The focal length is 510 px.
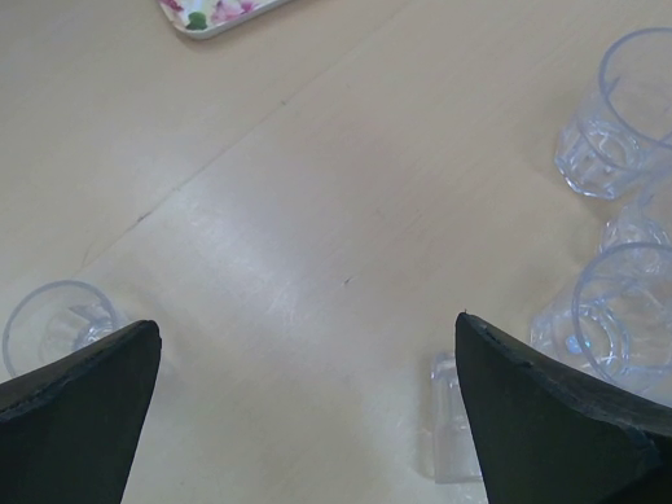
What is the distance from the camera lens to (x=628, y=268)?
345 mm

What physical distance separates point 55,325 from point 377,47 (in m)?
0.322

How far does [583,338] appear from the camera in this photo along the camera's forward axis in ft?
1.121

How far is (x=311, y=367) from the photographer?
33.8 centimetres

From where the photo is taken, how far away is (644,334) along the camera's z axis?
1.127ft

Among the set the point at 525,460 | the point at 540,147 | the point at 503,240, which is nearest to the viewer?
the point at 525,460

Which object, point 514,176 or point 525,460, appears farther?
point 514,176

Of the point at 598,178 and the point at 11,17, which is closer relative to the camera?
the point at 598,178

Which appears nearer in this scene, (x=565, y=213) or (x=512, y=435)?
(x=512, y=435)

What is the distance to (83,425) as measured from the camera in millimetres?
100

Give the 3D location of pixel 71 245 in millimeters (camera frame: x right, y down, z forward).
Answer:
(-192, -5, 365)

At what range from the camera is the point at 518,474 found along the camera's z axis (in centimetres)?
10.2

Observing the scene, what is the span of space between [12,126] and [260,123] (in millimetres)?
198

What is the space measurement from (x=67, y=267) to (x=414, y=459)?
273mm

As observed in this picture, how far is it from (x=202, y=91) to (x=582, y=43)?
1.012 ft

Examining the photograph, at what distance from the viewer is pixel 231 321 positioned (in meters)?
0.348

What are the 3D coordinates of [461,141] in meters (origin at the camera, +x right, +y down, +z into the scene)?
(0.095, -0.083, 0.391)

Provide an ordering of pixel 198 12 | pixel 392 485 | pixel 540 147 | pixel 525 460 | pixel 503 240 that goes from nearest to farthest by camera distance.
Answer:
1. pixel 525 460
2. pixel 392 485
3. pixel 503 240
4. pixel 540 147
5. pixel 198 12

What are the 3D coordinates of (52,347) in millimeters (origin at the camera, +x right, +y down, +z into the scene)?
(-194, 66, 342)

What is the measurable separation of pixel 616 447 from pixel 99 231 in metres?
0.370

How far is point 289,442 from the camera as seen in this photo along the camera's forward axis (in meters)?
0.324

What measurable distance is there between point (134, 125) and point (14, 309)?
16.2 cm

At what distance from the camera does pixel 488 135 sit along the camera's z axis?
393 millimetres
